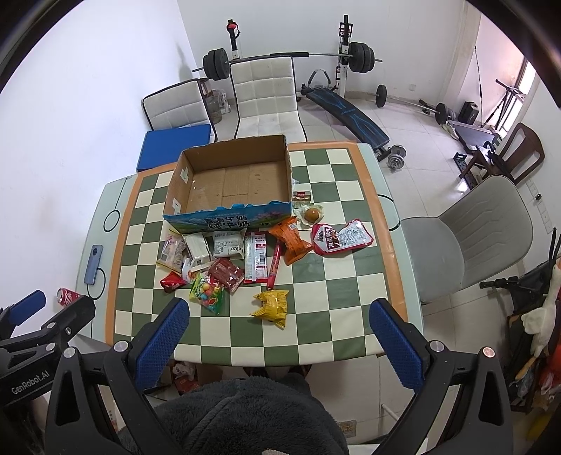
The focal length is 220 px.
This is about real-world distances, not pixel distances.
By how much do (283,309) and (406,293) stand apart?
32.2cm

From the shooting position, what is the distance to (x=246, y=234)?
584 mm

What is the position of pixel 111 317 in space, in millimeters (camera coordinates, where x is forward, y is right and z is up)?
(507, -541, -259)

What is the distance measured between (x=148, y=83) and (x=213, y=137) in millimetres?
625

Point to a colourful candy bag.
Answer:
[208, 292]

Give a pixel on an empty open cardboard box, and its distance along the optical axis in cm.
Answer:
[231, 182], 65.7 cm

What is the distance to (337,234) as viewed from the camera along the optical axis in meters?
0.56

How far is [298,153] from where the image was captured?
0.70 m

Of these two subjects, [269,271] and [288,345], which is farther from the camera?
[269,271]

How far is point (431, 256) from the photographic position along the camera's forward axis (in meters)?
0.77

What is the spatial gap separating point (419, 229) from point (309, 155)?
0.60m

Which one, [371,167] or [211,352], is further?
[371,167]

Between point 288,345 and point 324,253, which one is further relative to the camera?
point 324,253

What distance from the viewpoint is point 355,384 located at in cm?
93.0

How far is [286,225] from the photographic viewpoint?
1.811ft

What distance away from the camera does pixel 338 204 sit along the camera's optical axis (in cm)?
60.0

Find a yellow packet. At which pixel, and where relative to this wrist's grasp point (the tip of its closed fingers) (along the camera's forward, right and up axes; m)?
(272, 308), offset (0.339, -0.017, -0.123)

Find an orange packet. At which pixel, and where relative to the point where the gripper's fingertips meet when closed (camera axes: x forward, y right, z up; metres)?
(293, 240), offset (0.407, 0.033, 0.030)

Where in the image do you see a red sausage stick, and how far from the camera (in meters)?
(274, 264), 0.539 meters

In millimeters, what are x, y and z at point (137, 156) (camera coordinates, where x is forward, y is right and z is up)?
(988, -818, 467)

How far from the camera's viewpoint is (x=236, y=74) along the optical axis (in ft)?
3.28

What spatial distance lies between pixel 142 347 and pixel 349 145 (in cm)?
79.9
